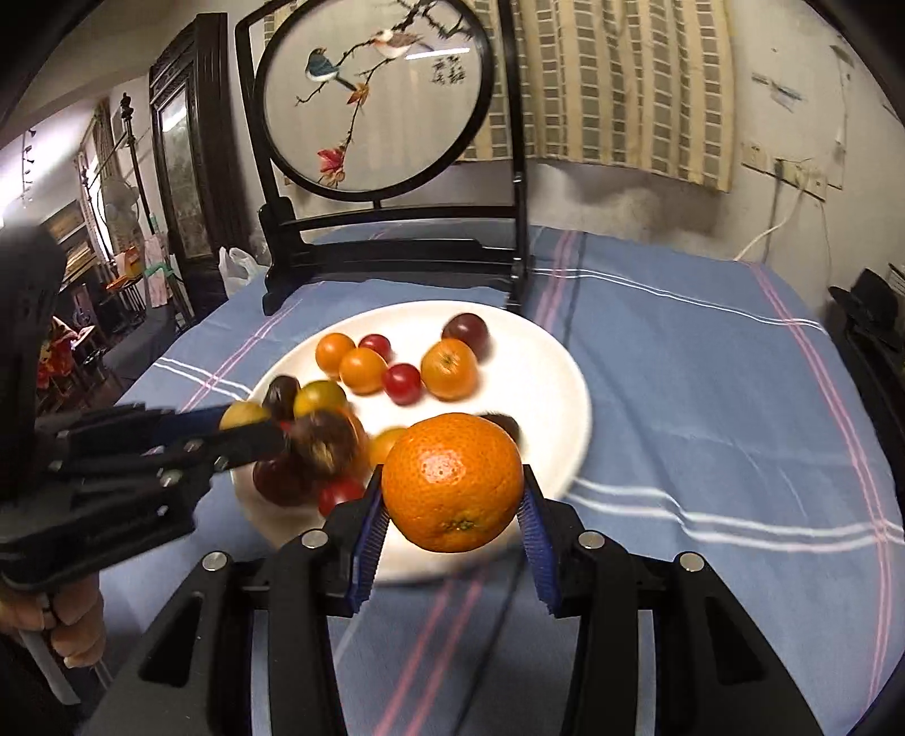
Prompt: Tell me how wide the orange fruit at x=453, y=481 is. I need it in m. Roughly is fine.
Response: 0.04 m

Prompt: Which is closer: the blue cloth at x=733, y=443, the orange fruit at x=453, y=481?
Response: The orange fruit, it seems.

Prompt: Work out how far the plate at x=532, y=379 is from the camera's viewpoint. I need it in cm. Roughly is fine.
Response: Roughly 26 cm.

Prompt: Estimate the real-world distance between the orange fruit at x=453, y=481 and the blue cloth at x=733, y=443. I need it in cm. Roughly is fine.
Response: That's roughly 25 cm.

